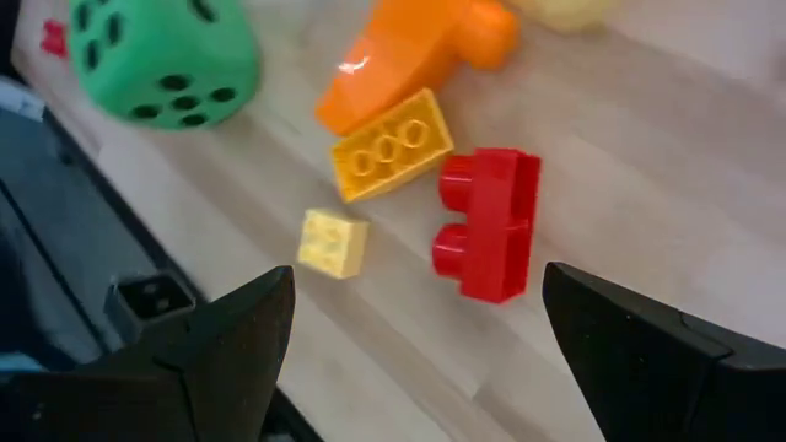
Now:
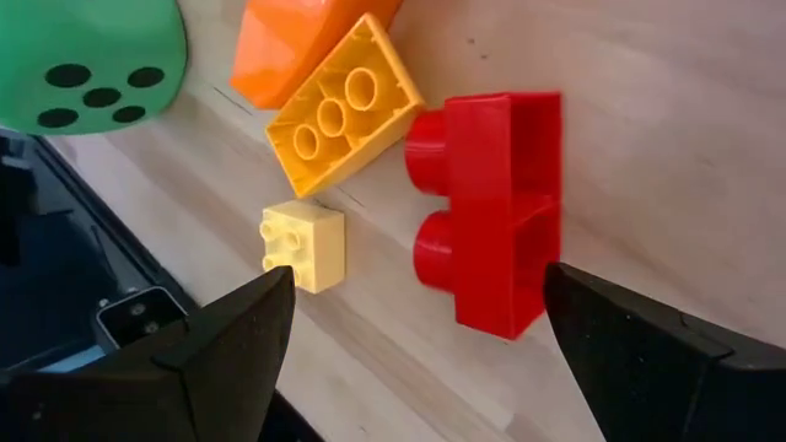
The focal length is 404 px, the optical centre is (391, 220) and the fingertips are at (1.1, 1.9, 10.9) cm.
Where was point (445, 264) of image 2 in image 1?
[457, 259]
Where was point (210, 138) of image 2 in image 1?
[258, 149]
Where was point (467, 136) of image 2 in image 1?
[487, 172]
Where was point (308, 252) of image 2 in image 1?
[341, 245]
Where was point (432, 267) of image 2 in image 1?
[447, 262]
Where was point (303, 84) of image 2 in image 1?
[370, 123]
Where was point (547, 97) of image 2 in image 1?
[534, 159]
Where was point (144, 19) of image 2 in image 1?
[237, 52]
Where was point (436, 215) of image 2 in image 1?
[451, 225]
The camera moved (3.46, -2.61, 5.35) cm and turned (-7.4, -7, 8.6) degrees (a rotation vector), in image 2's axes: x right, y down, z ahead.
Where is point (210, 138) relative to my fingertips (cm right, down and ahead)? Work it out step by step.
In image 1: (258, 149)
Lens distortion: small
With the camera's turn undone = (258, 149) rotated by (7.4, 7, -8.6) degrees = (295, 114)
Parallax in x = 295 - 210 = 85 px
Pixels from centre = 295 - 391 = -96 px
Depth = (focal length * move right - pixels from centre * move ahead) / parallax = (404 * 3.46 - (-96) * 5.35) / 85 = (1397.84 - (-513.6)) / 85 = 1911.44 / 85 = 22.5 cm
Right of the camera = (x - centre x) * depth / focal length = (210 - 391) * 22.5 / 404 = -10.1 cm
Down from the camera = (y - centre y) * depth / focal length = (138 - 220) * 22.5 / 404 = -4.6 cm
Offset = (right, down, depth) - fingertips = (-10.1, -4.6, 22.5) - (1.1, 1.9, 10.9) = (-11.2, -6.5, 11.6) cm
Between the fingers? no
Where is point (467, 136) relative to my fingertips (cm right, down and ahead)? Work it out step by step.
In image 1: (487, 172)
Lens distortion: small
With the camera's turn undone = (487, 172) rotated by (7.4, 7, -8.6) degrees = (531, 96)
Parallax in x = 531 - 467 = 64 px
Pixels from centre = 531 - 391 = 140 px
Depth = (focal length * move right - pixels from centre * move ahead) / parallax = (404 * 3.46 - 140 * 5.35) / 64 = (1397.84 - 749) / 64 = 648.84 / 64 = 10.1 cm
Right of the camera = (x - centre x) * depth / focal length = (467 - 391) * 10.1 / 404 = 1.9 cm
Down from the camera = (y - centre y) * depth / focal length = (136 - 220) * 10.1 / 404 = -2.1 cm
Offset = (right, down, depth) - fingertips = (1.9, -2.1, 10.1) - (1.1, 1.9, 10.9) = (0.8, -4.0, -0.8) cm
Between the fingers? no
